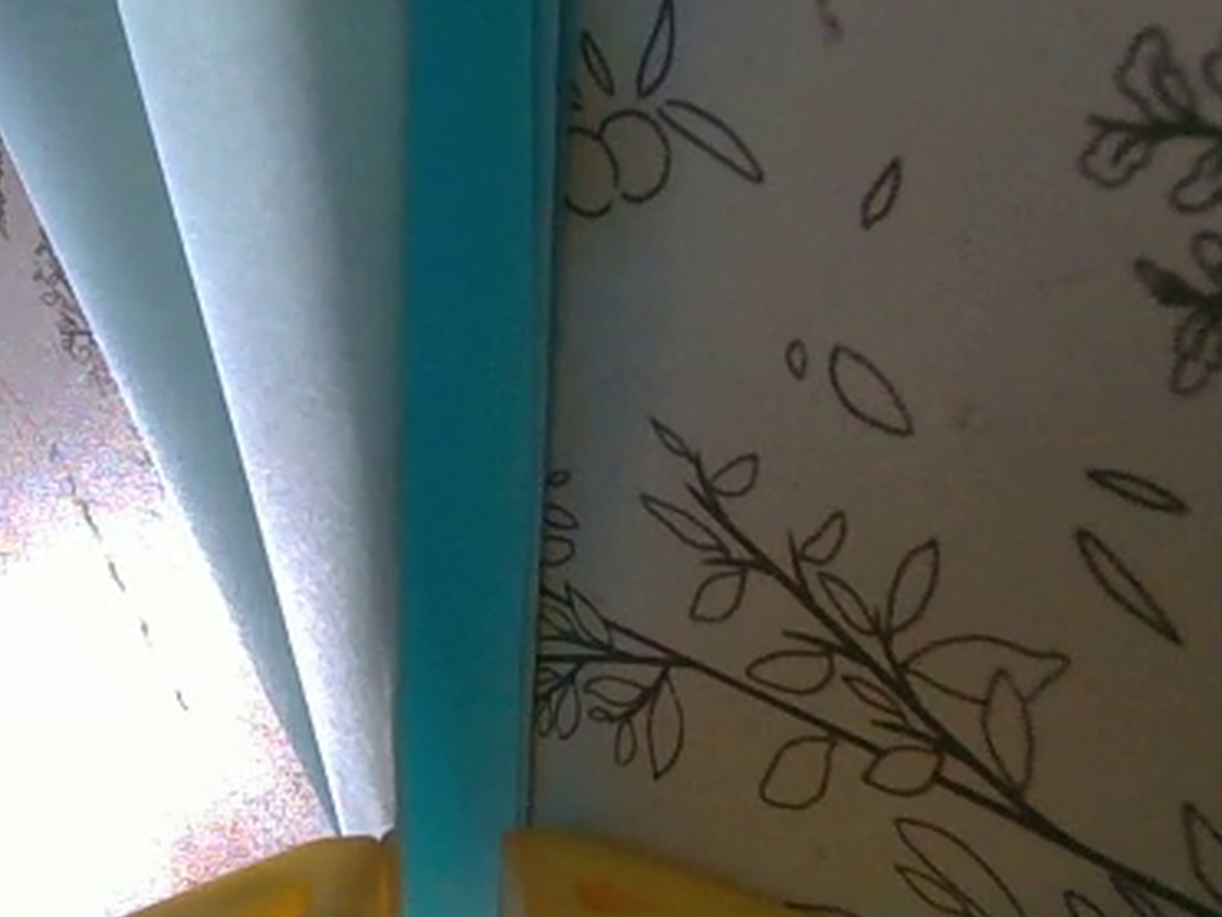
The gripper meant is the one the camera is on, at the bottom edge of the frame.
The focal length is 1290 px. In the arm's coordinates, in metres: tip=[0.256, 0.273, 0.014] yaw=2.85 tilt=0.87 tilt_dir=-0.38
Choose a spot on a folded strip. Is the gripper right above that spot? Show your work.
Folded strip: at (471, 274)
Where the gripper would land: (446, 892)
Offset right in the image ≈ 0.003 m
Offset up in the image ≈ 0.047 m
Image right, in the arm's axes = (cos(yaw), sin(yaw)) = (cos(2.85), sin(2.85)) = (-0.958, 0.287)
Image up, in the arm's axes = (-sin(yaw), cos(yaw)) = (-0.287, -0.958)
Move = offset right * image right + offset up * image up = 0.003 * (-0.958, 0.287) + 0.047 * (-0.287, -0.958) = (-0.016, -0.044) m
Target = tip + move = (0.256, 0.273) + (-0.016, -0.044) = (0.240, 0.229) m
Distance to move = sqrt((-0.016)^2 + (-0.044)^2) = 0.047 m
Lined up (within 0.02 m)? 0.047 >= 0.02, so no
